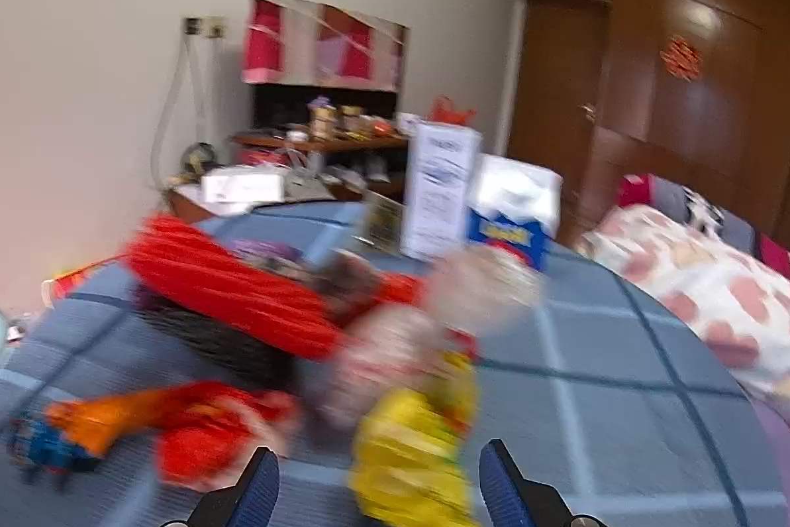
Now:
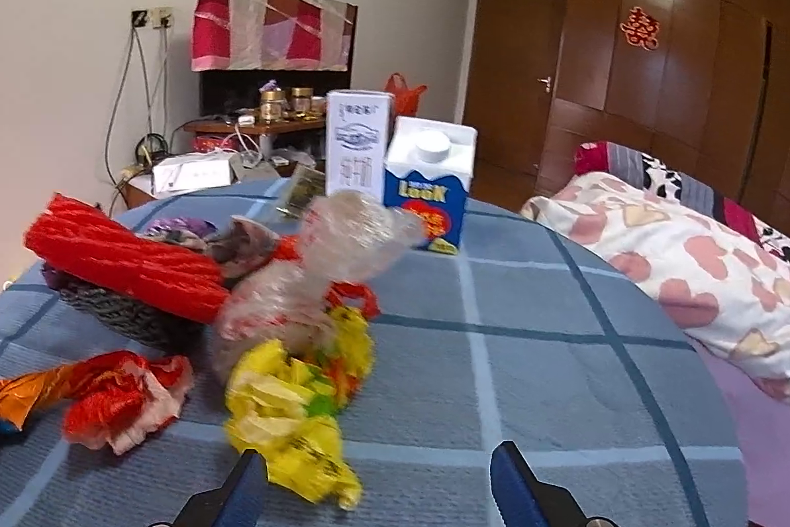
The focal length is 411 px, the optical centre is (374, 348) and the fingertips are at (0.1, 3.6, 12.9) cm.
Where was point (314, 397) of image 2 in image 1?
[444, 447]
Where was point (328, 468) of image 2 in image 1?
[457, 516]
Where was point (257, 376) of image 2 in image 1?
[394, 427]
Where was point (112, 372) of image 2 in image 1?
[208, 406]
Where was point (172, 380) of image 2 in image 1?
[273, 417]
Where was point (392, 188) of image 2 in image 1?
[476, 227]
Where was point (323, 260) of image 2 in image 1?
[453, 312]
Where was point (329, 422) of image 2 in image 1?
[456, 472]
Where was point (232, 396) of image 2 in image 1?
[362, 444]
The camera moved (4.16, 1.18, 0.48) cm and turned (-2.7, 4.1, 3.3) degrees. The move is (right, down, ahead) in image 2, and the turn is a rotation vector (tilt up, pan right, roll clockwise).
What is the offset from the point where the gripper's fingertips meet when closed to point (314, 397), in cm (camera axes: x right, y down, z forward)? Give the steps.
Same point in image 1: (444, 447)
Lens distortion: small
Corrected for the turn = (444, 447) rotated by (2.7, -4.1, -3.3) degrees = (418, 423)
Parallax in x = 418 - 314 = 104 px
Pixels from centre = 418 - 374 = 44 px
Depth = (focal length × move right - pixels from centre × move ahead) / parallax = (411 × 4.16 - 44 × 0.48) / 104 = (1709.76 - 21.12) / 104 = 1688.64 / 104 = 16.2 cm
Right of the camera = (x - centre x) × depth / focal length = (314 - 374) × 16.2 / 411 = -2.4 cm
Down from the camera = (y - centre y) × depth / focal length = (397 - 348) × 16.2 / 411 = 1.9 cm
From the fingertips = (right, down, depth) - fingertips = (-2.4, 1.9, 16.2) - (0.1, 3.6, 12.9) = (-2.5, -1.7, 3.3) cm
If I closed now, would that point be between the fingertips? no
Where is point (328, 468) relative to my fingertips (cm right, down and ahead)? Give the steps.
Same point in image 1: (457, 516)
Lens distortion: too large to triangulate
Depth ≈ 14.6 cm
Right of the camera ≈ -1.7 cm
Down from the camera ≈ 4.4 cm
From the fingertips = (right, down, depth) - fingertips = (-1.7, 4.4, 14.6) - (0.1, 3.6, 12.9) = (-1.8, 0.8, 1.7) cm
If I closed now, would that point be between the fingertips? maybe
